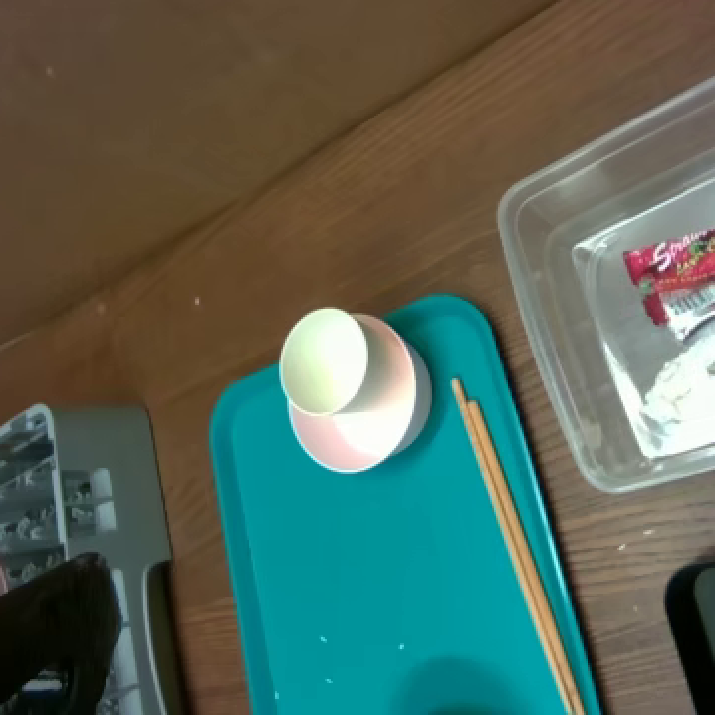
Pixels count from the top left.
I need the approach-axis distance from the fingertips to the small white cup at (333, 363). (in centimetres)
roughly 33.9 cm
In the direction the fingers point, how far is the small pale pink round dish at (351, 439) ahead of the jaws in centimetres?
roughly 34.5 cm
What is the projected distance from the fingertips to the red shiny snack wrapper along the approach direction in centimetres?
roughly 29.5 cm
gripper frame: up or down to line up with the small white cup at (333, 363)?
down
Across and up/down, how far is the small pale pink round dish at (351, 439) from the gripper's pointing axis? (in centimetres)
5.6 cm to the left, 19.0 cm down
